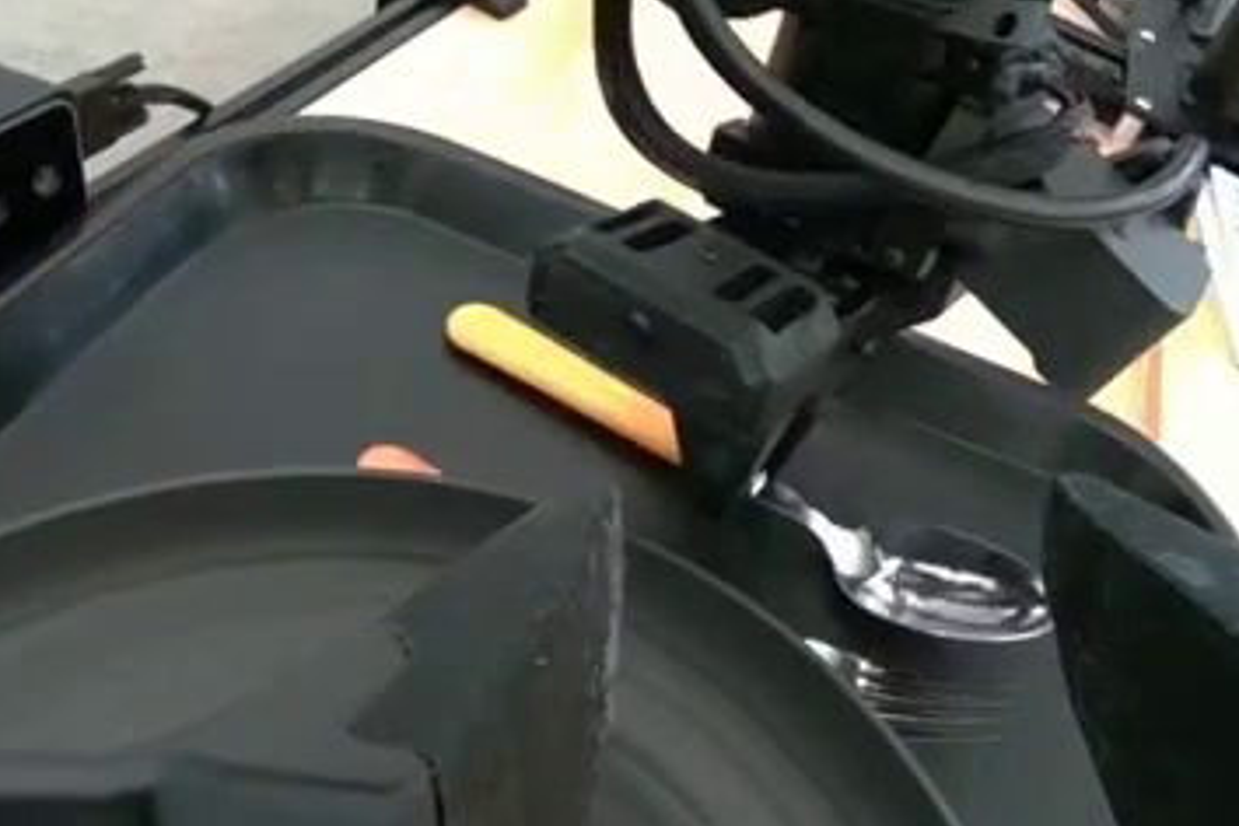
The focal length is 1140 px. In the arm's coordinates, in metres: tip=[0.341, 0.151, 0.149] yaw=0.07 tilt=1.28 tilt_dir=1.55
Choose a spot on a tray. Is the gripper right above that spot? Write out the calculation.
Tray: pixel (208, 344)
Where the gripper would land: below the picture
Error right in the picture ≈ -0.114 m
Error up in the picture ≈ 0.166 m
Picture right, in the arm's axes = (cos(yaw), sin(yaw)) = (cos(0.07), sin(0.07)) = (0.998, 0.070)
Picture up, in the arm's axes = (-sin(yaw), cos(yaw)) = (-0.070, 0.998)
Move = error right * picture right + error up * picture up = -0.114 * (0.998, 0.070) + 0.166 * (-0.070, 0.998) = (-0.125, 0.158) m
Goal = tip + move = (0.341, 0.151) + (-0.125, 0.158) = (0.216, 0.309) m
Distance to move = sqrt((-0.125)^2 + 0.158^2) = 0.201 m
Lined up (within 0.02 m)? 0.201 >= 0.02, so no
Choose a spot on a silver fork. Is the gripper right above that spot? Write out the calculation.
Silver fork: pixel (939, 712)
Where the gripper would land: below the picture
Error right in the picture ≈ 0.095 m
Error up in the picture ≈ 0.096 m
Picture right, in the arm's axes = (cos(yaw), sin(yaw)) = (cos(0.07), sin(0.07)) = (0.998, 0.070)
Picture up, in the arm's axes = (-sin(yaw), cos(yaw)) = (-0.070, 0.998)
Move = error right * picture right + error up * picture up = 0.095 * (0.998, 0.070) + 0.096 * (-0.070, 0.998) = (0.088, 0.102) m
Goal = tip + move = (0.341, 0.151) + (0.088, 0.102) = (0.429, 0.253) m
Distance to move = sqrt(0.088^2 + 0.102^2) = 0.135 m
Lined up (within 0.02 m)? 0.135 >= 0.02, so no
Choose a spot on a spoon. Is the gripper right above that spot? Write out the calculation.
Spoon: pixel (925, 575)
Where the gripper would land: below the picture
Error right in the picture ≈ 0.095 m
Error up in the picture ≈ 0.138 m
Picture right, in the arm's axes = (cos(yaw), sin(yaw)) = (cos(0.07), sin(0.07)) = (0.998, 0.070)
Picture up, in the arm's axes = (-sin(yaw), cos(yaw)) = (-0.070, 0.998)
Move = error right * picture right + error up * picture up = 0.095 * (0.998, 0.070) + 0.138 * (-0.070, 0.998) = (0.085, 0.144) m
Goal = tip + move = (0.341, 0.151) + (0.085, 0.144) = (0.426, 0.295) m
Distance to move = sqrt(0.085^2 + 0.144^2) = 0.167 m
Lined up (within 0.02 m)? 0.167 >= 0.02, so no
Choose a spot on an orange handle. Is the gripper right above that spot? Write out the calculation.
Orange handle: pixel (488, 334)
Where the gripper would land: below the picture
Error right in the picture ≈ -0.041 m
Error up in the picture ≈ 0.188 m
Picture right, in the arm's axes = (cos(yaw), sin(yaw)) = (cos(0.07), sin(0.07)) = (0.998, 0.070)
Picture up, in the arm's axes = (-sin(yaw), cos(yaw)) = (-0.070, 0.998)
Move = error right * picture right + error up * picture up = -0.041 * (0.998, 0.070) + 0.188 * (-0.070, 0.998) = (-0.054, 0.185) m
Goal = tip + move = (0.341, 0.151) + (-0.054, 0.185) = (0.287, 0.336) m
Distance to move = sqrt((-0.054)^2 + 0.185^2) = 0.193 m
Lined up (within 0.02 m)? 0.193 >= 0.02, so no
